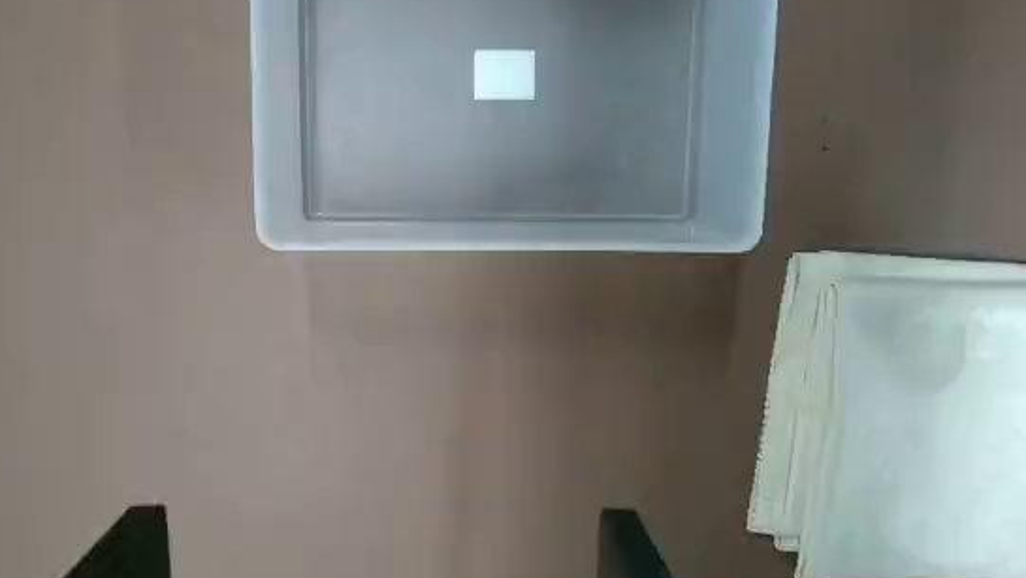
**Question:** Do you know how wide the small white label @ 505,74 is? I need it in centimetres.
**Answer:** 4.5 centimetres

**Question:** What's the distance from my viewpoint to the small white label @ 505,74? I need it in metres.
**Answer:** 0.551 metres

